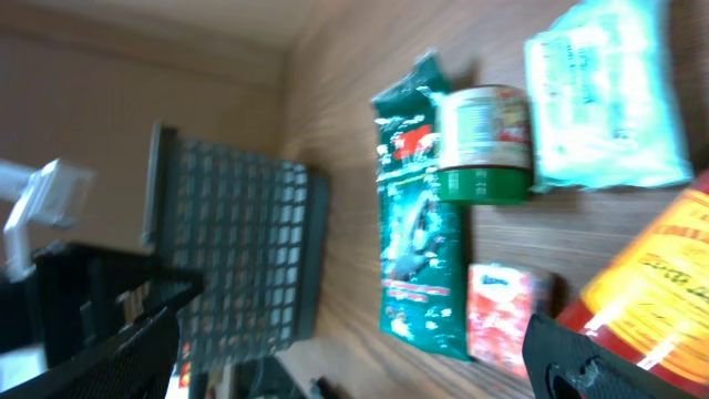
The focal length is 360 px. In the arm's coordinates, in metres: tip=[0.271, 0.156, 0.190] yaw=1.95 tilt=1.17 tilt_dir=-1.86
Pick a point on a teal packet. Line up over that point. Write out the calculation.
Teal packet: pixel (424, 270)
Where the gripper would land: (633, 304)
Offset right in the picture ≈ -0.194 m
Offset up in the picture ≈ 0.012 m
Picture right, in the arm's axes = (cos(yaw), sin(yaw)) = (cos(1.95), sin(1.95)) = (-0.370, 0.929)
Picture up, in the arm's axes = (-sin(yaw), cos(yaw)) = (-0.929, -0.370)
Move = offset right × picture right + offset up × picture up = -0.194 × (-0.370, 0.929) + 0.012 × (-0.929, -0.370) = (0.061, -0.185) m
Goal = tip + move = (0.271, 0.156) + (0.061, -0.185) = (0.332, -0.029) m
Distance to move = √(0.061² + (-0.185)²) = 0.195 m
Lined up to begin with (within 0.02 m)? 0.195 ≥ 0.02, so no
